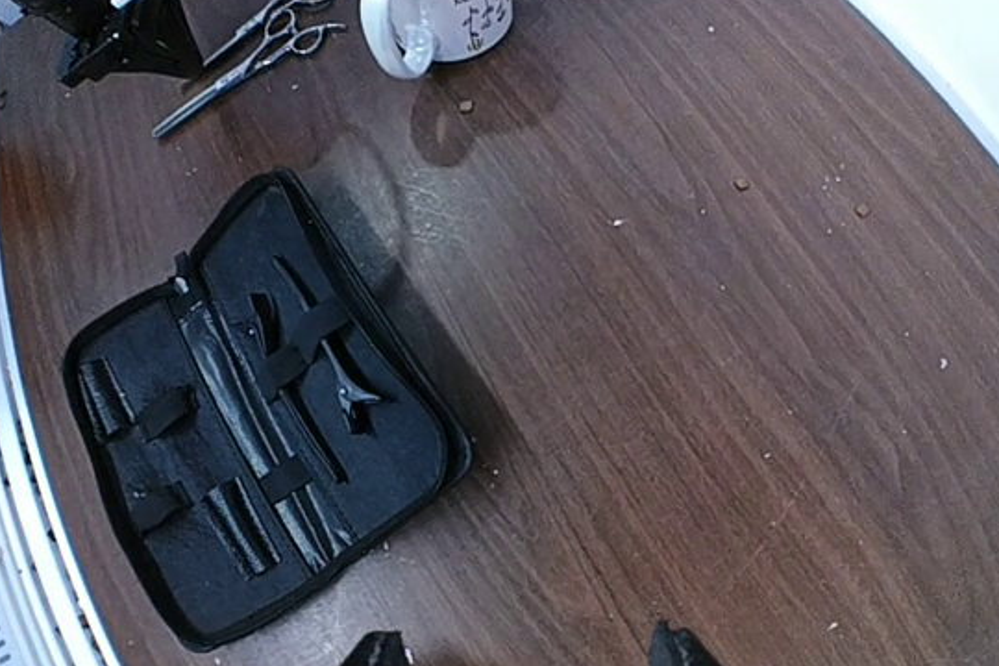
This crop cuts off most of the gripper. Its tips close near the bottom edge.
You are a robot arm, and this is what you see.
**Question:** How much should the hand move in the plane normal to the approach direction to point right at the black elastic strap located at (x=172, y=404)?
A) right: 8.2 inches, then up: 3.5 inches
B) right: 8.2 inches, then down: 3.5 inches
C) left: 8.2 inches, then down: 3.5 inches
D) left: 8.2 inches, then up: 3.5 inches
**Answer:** C) left: 8.2 inches, then down: 3.5 inches

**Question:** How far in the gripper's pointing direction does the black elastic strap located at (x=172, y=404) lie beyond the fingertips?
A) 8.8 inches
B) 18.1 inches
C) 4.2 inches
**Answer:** A) 8.8 inches

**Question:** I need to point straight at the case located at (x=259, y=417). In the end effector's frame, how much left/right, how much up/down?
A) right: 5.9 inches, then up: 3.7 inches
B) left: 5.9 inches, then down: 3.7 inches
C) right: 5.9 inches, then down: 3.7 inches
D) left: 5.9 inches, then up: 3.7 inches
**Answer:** B) left: 5.9 inches, then down: 3.7 inches

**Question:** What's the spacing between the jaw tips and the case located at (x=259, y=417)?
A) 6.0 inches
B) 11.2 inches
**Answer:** B) 11.2 inches

